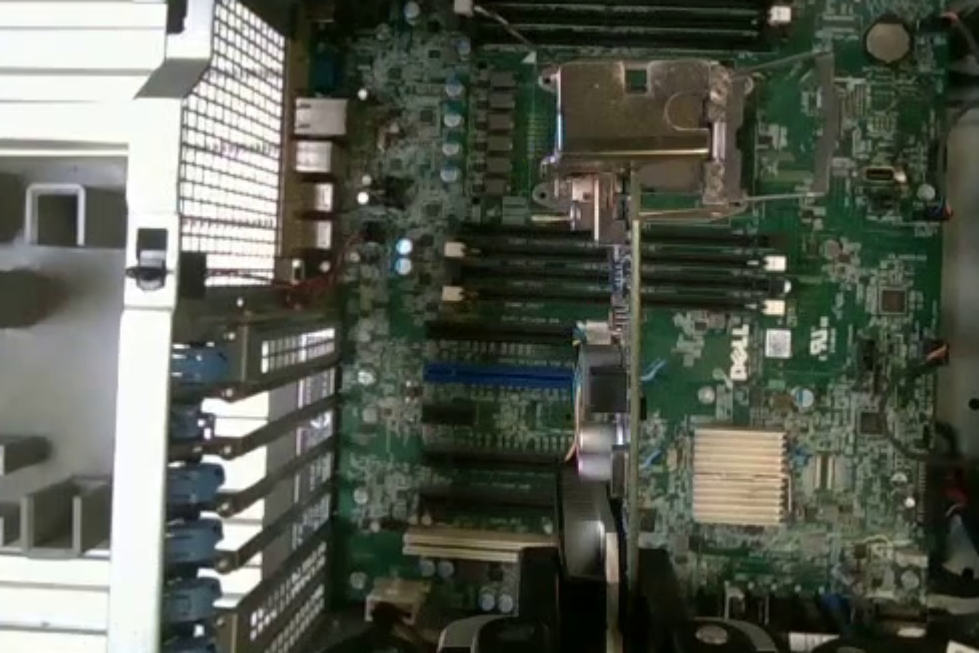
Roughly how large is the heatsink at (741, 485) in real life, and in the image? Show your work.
Physical span ≈ 4.6 cm
Edge pixels: (741, 429), (741, 525)
Apparent span = 525 - 429 = 96 px
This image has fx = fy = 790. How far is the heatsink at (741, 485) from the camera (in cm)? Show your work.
Distance = focal length * physical span / apparent span = 790 * 4.6 / 96 = 37.9 cm
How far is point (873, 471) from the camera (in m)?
0.372
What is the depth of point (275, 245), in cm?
34.0
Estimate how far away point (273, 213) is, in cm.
33.8
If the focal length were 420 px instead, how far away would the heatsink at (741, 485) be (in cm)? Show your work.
Distance = focal length * physical span / apparent span = 420 * 4.6 / 96 = 20.1 cm
